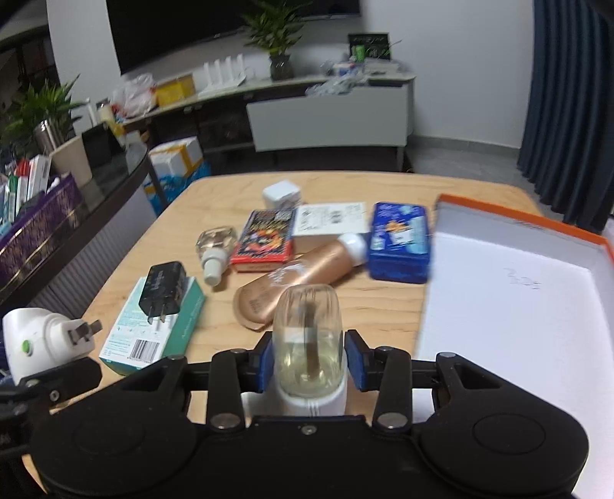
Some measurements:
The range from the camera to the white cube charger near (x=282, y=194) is 34.8 centimetres.
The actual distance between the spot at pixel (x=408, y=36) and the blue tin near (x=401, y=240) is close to 137.8 centimetres.
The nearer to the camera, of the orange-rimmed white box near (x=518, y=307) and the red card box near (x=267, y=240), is the orange-rimmed white box.
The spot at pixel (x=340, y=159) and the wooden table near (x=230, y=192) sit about 103.9 centimetres from each other.
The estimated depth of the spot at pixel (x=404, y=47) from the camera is 102.8 centimetres.
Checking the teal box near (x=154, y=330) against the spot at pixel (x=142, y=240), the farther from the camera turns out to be the spot at pixel (x=142, y=240).
